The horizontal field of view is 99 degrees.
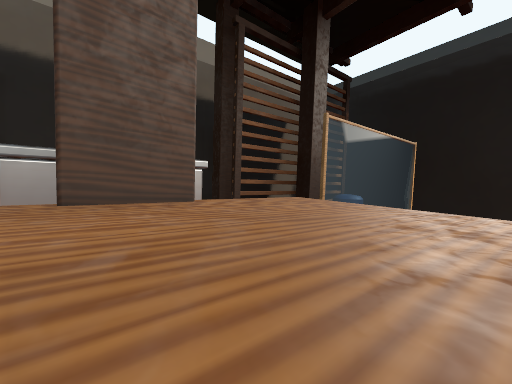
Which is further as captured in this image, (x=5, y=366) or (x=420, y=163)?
(x=420, y=163)

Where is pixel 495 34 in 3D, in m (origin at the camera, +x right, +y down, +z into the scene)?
(4.626, -3.042, 4.206)

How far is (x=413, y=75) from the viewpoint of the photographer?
434.2cm

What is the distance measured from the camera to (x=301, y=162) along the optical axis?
11.003 ft

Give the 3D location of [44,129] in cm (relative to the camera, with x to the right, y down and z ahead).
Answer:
(-304.2, -89.9, 313.1)

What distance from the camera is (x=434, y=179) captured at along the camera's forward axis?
160.72 inches

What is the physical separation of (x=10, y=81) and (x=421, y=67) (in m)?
6.700

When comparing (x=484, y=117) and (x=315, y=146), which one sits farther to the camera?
(x=484, y=117)

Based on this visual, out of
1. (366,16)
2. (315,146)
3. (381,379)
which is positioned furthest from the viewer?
(366,16)

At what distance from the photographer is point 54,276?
131 millimetres

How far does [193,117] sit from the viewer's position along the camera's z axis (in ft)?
1.803

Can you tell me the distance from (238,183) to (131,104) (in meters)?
2.501

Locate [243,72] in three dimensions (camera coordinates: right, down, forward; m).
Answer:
(-0.167, -1.594, 2.904)

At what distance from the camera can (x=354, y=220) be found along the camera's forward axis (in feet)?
1.175

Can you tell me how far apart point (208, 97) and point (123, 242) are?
4.852m

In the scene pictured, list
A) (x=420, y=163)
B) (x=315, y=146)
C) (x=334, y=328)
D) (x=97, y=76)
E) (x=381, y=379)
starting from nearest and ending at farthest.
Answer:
(x=381, y=379), (x=334, y=328), (x=97, y=76), (x=315, y=146), (x=420, y=163)

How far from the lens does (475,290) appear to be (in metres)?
0.130

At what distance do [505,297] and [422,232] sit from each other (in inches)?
7.03

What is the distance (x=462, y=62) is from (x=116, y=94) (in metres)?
5.468

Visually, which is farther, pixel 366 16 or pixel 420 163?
pixel 420 163

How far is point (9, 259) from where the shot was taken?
154mm

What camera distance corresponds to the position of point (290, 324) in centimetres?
9.4

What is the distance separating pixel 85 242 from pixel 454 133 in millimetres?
5283
